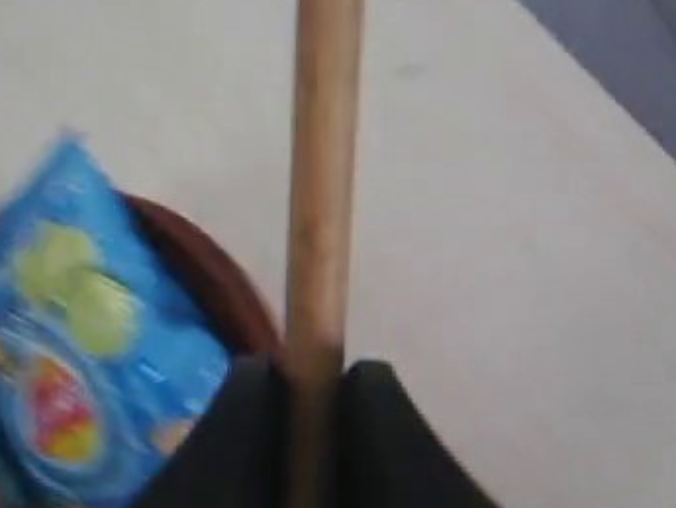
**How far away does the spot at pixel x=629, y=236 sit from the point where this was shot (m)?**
0.467 metres.

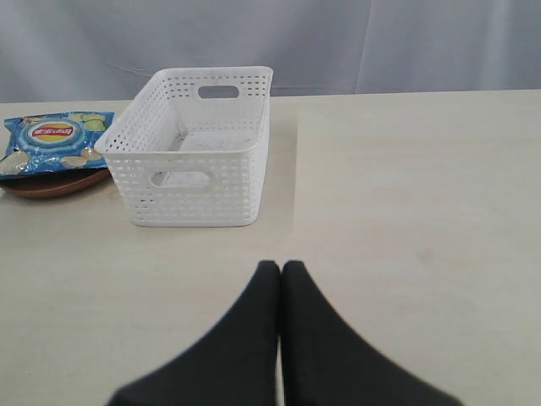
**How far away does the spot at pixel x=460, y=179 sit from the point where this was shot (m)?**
0.454 metres.

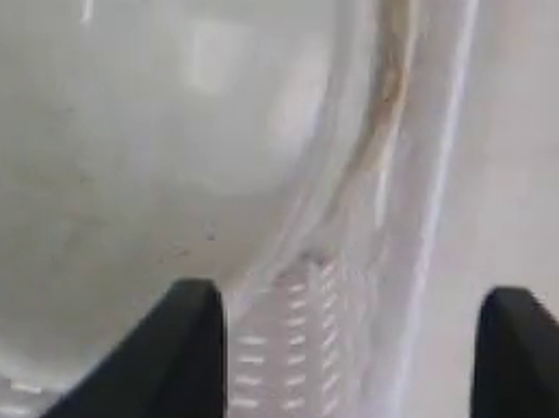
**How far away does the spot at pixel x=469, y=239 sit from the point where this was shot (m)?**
0.251 metres.

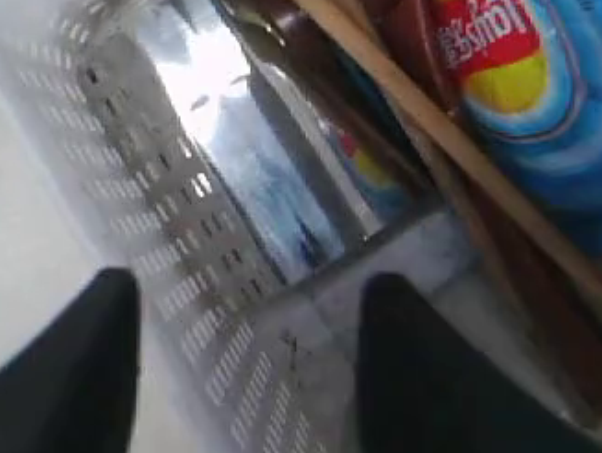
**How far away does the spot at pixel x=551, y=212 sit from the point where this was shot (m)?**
0.228 metres.

